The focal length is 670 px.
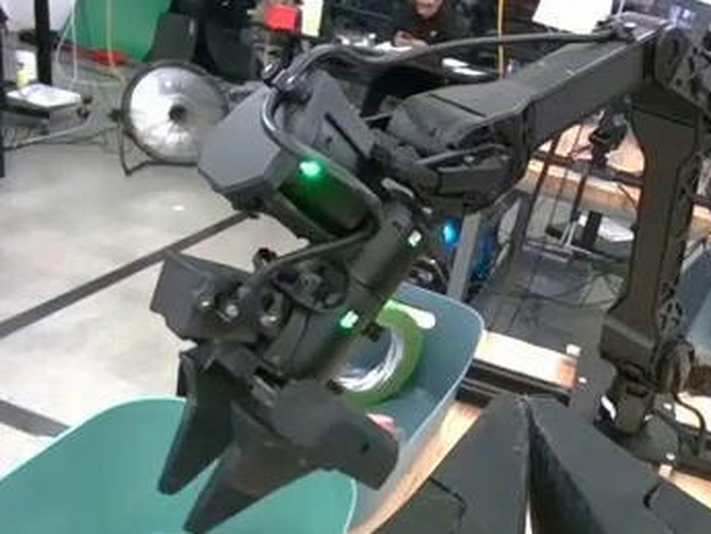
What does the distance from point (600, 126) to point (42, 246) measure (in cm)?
216.1

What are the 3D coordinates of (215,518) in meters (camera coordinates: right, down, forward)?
(-0.072, 0.132, 0.358)

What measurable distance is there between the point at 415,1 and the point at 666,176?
3700 millimetres

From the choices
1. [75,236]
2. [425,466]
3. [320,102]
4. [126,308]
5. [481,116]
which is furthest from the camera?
[75,236]

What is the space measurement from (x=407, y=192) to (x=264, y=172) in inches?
3.51

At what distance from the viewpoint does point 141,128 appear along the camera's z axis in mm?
3749

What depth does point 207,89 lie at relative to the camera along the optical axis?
3.801 meters

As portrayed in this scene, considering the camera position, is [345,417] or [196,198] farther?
[196,198]

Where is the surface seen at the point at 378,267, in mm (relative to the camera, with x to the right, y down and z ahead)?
(14, 0, 367)

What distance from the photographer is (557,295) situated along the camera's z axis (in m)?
2.654

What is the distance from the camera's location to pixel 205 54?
5.549m

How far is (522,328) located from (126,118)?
244.9cm

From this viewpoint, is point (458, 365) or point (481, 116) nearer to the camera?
point (481, 116)

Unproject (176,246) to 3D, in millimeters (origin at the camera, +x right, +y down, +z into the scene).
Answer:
(-743, -82, 3008)

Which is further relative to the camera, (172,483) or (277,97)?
(172,483)

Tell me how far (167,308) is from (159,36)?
18.643 ft

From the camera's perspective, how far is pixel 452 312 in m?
0.700

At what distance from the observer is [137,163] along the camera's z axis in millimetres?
3919

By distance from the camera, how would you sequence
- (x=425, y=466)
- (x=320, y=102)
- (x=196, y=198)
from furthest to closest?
(x=196, y=198), (x=425, y=466), (x=320, y=102)

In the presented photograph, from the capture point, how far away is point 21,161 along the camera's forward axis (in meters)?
3.676

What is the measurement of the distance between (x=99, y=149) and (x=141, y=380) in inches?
91.00

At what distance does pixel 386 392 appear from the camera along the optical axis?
0.709 meters

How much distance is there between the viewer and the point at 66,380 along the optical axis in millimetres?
2059
